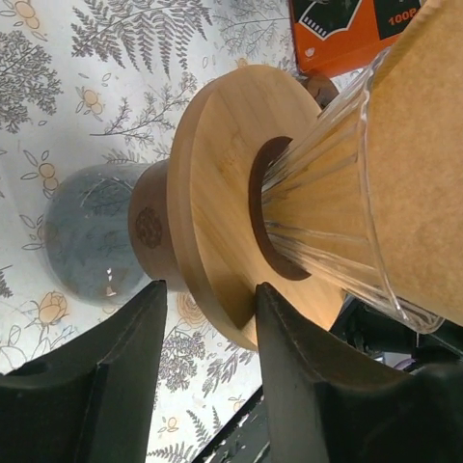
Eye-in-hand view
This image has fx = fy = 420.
Question: Compared with the jaws, is the round wooden collar at x=253, y=106 on the left or the right?
Answer: right

Question: What is the distance between the camera and the round wooden collar at x=253, y=106, in meters? Roughly is fine. Digits only.
Answer: 0.16

